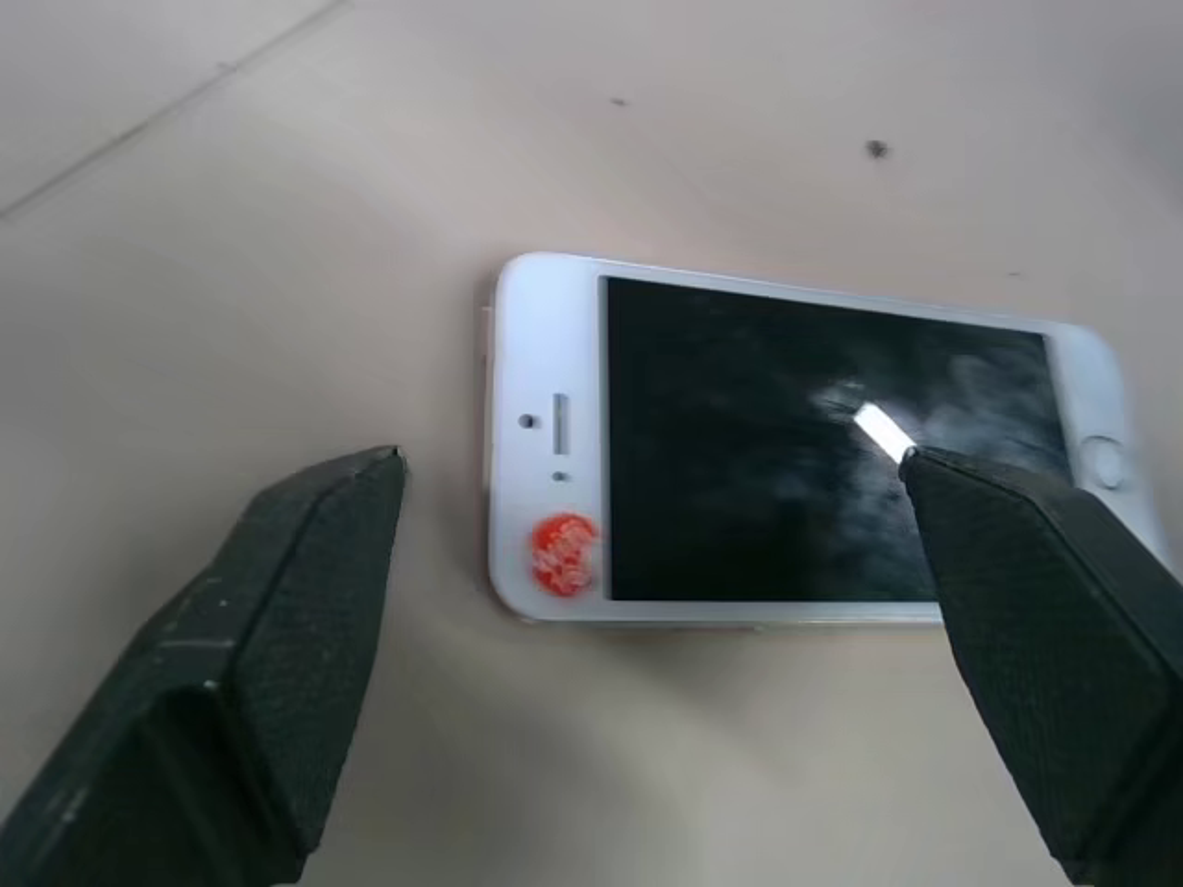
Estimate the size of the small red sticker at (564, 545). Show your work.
True size ≈ 1.1 cm
Endpoints: (564, 514), (564, 595)
Size in the image = 595 − 514 = 81 px
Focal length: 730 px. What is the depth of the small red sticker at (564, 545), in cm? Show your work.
Distance from the camera = focal length × true size ÷ size in the image = 730 × 1.1 ÷ 81 = 9.9 cm
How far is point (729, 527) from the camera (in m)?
0.11
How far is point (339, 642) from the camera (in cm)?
7.5
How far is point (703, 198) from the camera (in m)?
0.14
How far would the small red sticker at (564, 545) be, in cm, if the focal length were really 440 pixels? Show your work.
Distance from the camera = focal length × true size ÷ size in the image = 440 × 1.1 ÷ 81 = 6.0 cm
